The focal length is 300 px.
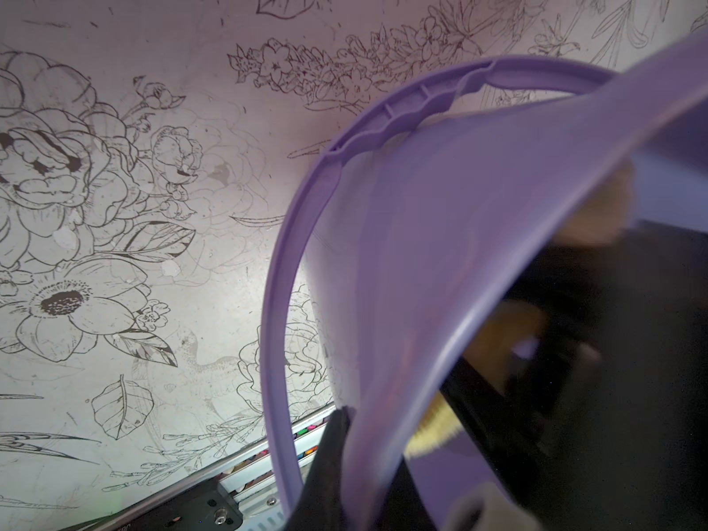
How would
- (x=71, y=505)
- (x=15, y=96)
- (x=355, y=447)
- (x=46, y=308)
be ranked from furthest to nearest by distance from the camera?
(x=71, y=505) → (x=46, y=308) → (x=15, y=96) → (x=355, y=447)

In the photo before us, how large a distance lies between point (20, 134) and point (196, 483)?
292 millimetres

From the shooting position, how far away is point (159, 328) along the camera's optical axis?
22.6 centimetres

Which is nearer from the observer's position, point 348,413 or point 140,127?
point 348,413

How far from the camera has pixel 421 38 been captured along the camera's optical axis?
8.03 inches

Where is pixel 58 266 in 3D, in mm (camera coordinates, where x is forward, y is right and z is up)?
(192, -185, 0)

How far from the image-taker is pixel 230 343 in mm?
248

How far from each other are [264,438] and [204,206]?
21.9cm

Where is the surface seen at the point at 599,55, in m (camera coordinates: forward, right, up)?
(0.251, 0.215, 0.172)

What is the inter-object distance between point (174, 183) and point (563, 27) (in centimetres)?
31.5

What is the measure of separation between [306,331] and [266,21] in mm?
211

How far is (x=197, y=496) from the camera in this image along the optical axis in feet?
0.945

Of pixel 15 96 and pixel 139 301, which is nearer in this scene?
pixel 15 96

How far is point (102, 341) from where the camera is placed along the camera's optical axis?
0.713ft

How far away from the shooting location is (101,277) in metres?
0.202

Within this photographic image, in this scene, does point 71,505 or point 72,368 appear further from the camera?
point 71,505

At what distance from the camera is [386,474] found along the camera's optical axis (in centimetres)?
6.2

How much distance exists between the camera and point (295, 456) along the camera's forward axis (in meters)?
0.142

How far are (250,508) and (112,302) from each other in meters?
0.252

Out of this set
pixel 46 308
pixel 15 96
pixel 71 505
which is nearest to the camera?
pixel 15 96

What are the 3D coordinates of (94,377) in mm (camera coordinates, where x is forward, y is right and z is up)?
(225, -190, -77)

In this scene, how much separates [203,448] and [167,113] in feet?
0.861

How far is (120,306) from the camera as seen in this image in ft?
0.696
